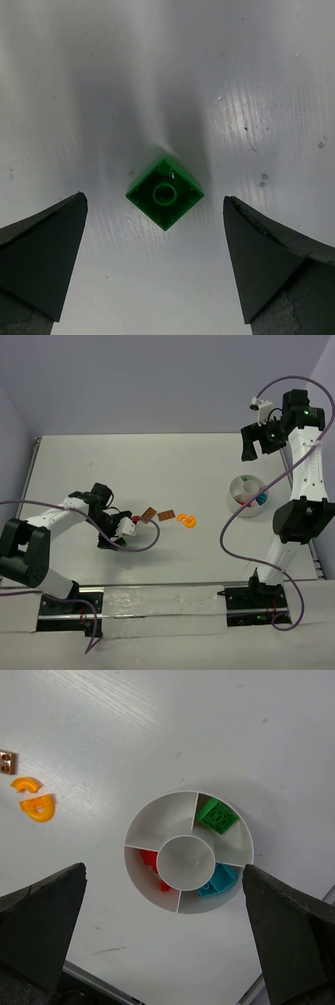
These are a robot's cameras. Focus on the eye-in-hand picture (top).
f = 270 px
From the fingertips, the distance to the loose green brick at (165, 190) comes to 1.3 cm.
